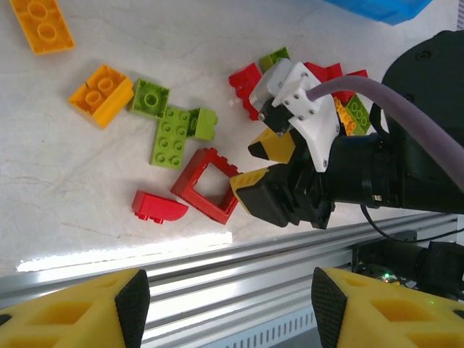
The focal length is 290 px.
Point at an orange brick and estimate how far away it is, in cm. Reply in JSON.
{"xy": [106, 92], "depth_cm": 24.4}
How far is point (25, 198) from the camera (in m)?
0.24
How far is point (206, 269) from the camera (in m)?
0.34
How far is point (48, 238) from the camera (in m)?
0.25
